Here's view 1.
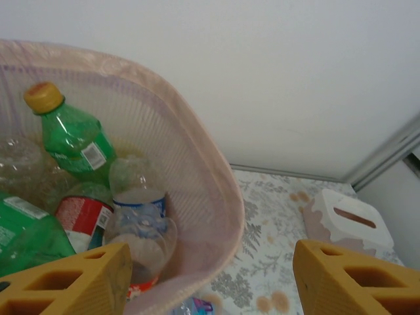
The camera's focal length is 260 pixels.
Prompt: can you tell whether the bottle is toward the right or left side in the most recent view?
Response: Left.

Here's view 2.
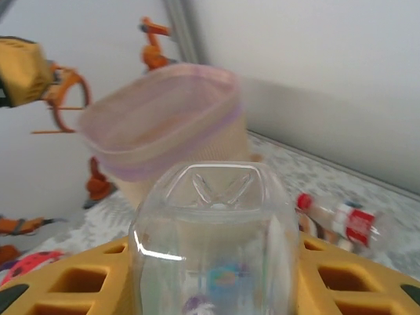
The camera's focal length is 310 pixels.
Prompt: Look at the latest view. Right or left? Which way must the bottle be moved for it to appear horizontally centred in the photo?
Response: Left.

